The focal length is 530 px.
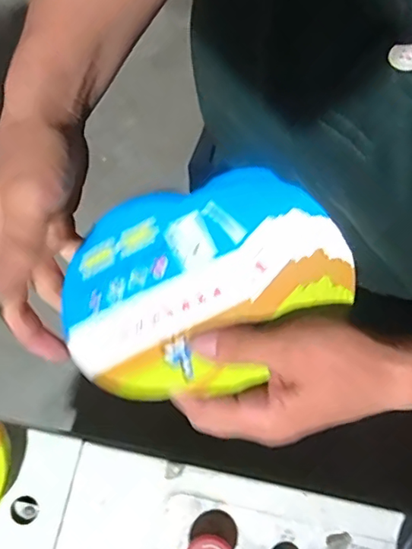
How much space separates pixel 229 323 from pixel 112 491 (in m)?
0.208

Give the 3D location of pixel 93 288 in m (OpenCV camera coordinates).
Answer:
(-0.067, 0.008, 0.311)

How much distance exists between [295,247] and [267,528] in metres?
0.243

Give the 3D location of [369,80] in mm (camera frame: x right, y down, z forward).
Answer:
(60, -71, 196)

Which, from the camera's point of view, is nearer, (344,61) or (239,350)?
(344,61)

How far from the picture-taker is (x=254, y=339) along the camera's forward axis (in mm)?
277

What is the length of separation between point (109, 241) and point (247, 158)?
98 mm

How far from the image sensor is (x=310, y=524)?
0.412 m

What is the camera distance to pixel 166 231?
1.018ft

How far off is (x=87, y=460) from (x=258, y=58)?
330mm

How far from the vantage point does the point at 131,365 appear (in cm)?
29.5

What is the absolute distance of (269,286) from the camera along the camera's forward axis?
300 mm

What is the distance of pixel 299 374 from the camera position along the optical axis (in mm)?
267

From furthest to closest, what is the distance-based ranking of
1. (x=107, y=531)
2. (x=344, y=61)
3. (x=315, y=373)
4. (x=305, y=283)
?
(x=107, y=531)
(x=305, y=283)
(x=315, y=373)
(x=344, y=61)

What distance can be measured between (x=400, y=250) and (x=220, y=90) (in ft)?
0.400

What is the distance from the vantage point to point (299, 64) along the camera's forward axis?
0.215 meters

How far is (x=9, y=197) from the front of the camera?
0.253 m

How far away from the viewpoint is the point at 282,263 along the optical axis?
11.90 inches

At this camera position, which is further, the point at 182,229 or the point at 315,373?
the point at 182,229

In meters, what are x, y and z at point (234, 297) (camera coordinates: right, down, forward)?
(0.016, 0.013, 0.298)

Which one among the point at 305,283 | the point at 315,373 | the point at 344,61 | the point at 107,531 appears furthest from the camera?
the point at 107,531

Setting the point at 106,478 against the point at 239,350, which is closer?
the point at 239,350
